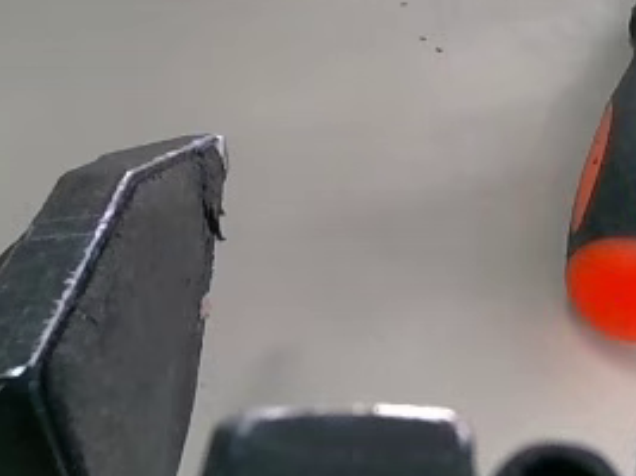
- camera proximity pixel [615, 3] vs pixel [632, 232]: pixel [632, 232]
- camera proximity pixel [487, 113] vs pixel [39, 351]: pixel [39, 351]
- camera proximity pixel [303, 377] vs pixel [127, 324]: pixel [127, 324]
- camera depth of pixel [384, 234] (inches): 6.3
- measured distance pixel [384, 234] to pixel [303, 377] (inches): 1.2
